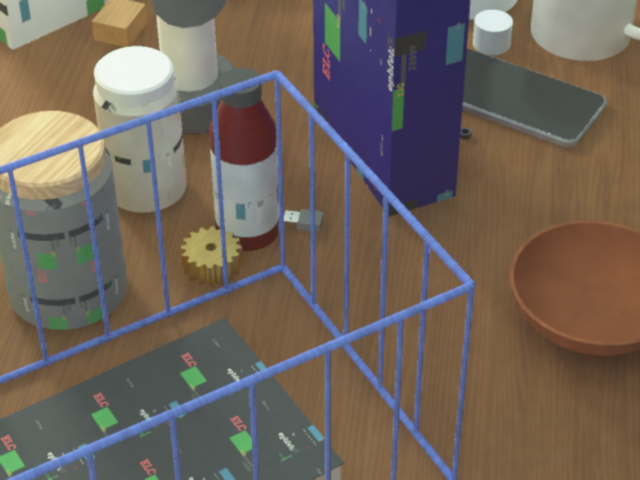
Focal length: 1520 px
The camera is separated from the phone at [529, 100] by 128.8cm.
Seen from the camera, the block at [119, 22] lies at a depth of 135.2cm.
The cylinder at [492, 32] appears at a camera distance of 133.2cm.
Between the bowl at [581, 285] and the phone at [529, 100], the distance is 21.8cm.
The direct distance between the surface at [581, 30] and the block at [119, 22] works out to 40.6cm.
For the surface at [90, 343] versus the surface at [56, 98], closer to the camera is the surface at [90, 343].
